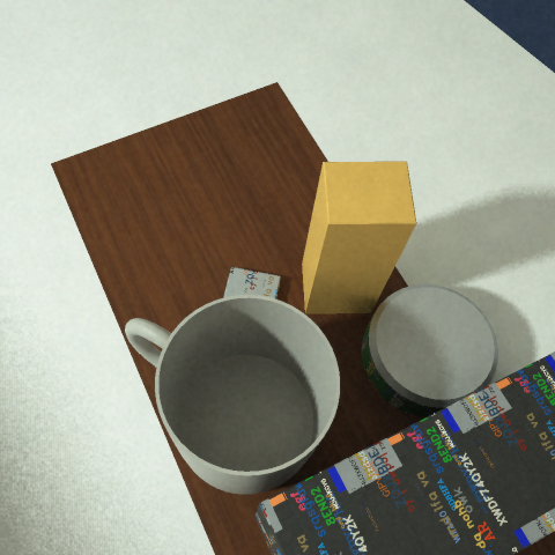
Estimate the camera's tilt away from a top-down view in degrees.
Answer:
25°
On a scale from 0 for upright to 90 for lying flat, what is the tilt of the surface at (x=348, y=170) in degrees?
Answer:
90°
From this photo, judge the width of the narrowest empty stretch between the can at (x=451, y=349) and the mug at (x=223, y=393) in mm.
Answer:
40 mm
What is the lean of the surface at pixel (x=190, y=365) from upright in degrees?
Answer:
1°
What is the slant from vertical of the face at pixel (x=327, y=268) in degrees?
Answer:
0°
